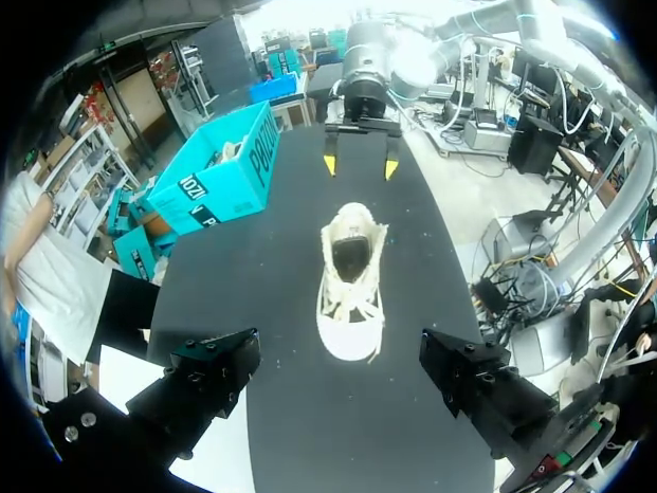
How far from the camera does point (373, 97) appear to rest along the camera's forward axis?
0.278 m

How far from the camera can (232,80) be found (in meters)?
1.230

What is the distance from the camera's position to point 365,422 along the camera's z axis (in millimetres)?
240

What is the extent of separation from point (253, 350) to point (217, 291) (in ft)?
1.215

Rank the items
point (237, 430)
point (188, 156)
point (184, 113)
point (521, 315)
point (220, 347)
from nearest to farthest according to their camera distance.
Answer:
point (220, 347) < point (237, 430) < point (188, 156) < point (521, 315) < point (184, 113)

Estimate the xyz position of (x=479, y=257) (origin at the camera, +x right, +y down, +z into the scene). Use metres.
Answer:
(0.811, 0.052, 1.002)

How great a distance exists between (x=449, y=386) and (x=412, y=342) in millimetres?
256

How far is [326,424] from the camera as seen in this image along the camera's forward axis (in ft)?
0.809

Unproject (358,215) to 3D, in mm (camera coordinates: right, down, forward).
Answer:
(54, -57, 404)

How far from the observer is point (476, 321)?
289mm

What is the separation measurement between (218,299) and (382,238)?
1.092 ft

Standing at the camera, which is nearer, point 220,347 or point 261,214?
point 220,347

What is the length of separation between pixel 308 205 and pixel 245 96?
1389 mm

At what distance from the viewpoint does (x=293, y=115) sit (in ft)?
6.151

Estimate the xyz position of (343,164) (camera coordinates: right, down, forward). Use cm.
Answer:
(3.7, -21.8, 56.3)

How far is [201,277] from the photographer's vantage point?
43.9 centimetres

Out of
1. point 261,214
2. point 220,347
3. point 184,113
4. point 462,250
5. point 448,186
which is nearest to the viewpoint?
point 220,347

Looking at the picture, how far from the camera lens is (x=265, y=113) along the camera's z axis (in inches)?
22.24

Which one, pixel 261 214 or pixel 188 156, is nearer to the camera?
pixel 261 214

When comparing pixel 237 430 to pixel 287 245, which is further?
pixel 287 245

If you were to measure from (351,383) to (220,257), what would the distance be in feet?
1.223

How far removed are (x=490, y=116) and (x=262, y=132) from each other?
6.413ft

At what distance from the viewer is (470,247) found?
41.43 inches
